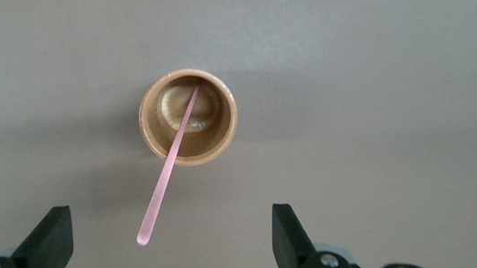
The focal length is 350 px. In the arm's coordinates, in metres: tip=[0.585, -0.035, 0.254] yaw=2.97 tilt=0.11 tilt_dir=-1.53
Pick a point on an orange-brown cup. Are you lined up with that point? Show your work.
Orange-brown cup: at (166, 115)
Where the gripper would land: (185, 150)
Offset right in the image ≈ -0.024 m
Offset up in the image ≈ 0.022 m
Image right, in the arm's axes = (cos(yaw), sin(yaw)) = (cos(2.97), sin(2.97)) = (-0.985, 0.171)
Image up, in the arm's axes = (-sin(yaw), cos(yaw)) = (-0.171, -0.985)
Move = offset right * image right + offset up * image up = -0.024 * (-0.985, 0.171) + 0.022 * (-0.171, -0.985) = (0.020, -0.026) m
New position = tip + move = (0.585, -0.035) + (0.020, -0.026) = (0.605, -0.061) m
Distance to move = sqrt(0.020^2 + (-0.026)^2) = 0.033 m
Lined up (within 0.02 m)? 0.033 >= 0.02, so no
